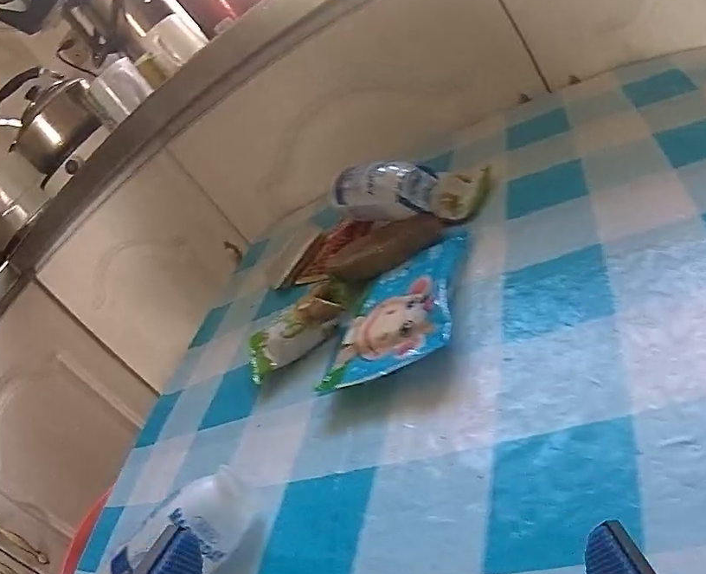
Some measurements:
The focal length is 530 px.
more distant: the spot at 700,194 or the spot at 287,299	The spot at 287,299
line length the spot at 287,299 to the spot at 657,364	30.4 centimetres
the spot at 329,449 range from camera	25.5 centimetres
line length the spot at 180,10 to the spot at 329,449	89.0 centimetres
